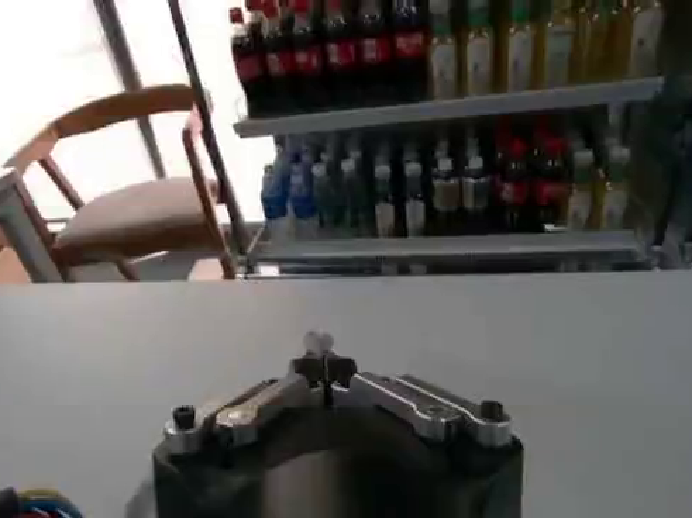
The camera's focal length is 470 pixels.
**Now find how far point (20,142) is from point (289,258). (Unit: meters) Use a full sentence.**
Point (289,258) and point (20,142) sit about 1.57 m from each other.

**Let me know whether point (338,232) is farther from the camera than 2 m. Answer yes or no.**
No.

**Could you estimate how far point (618,159) is from the camera? (Unit: meters) Use a full sentence.**
Point (618,159) appears at a camera distance of 1.02 m.

**Quick one: depth of point (296,308)? (Unit: meters) Use a full sentence.**
The estimated depth of point (296,308) from the camera is 0.38 m.

**Which one is deeper in the image, point (20,142) or point (154,238)? Use a full sentence.**
Of point (154,238) and point (20,142), the camera is farther from point (20,142).

**Roughly how far is point (618,159) from point (296,308) in the actual scene? (Unit: meters) Use a full sentence.**
The vector from point (618,159) to point (296,308) has a length of 0.91 m.

**For this image, is point (10,162) less than 0.8 m away from the camera? Answer yes or no.**
No.

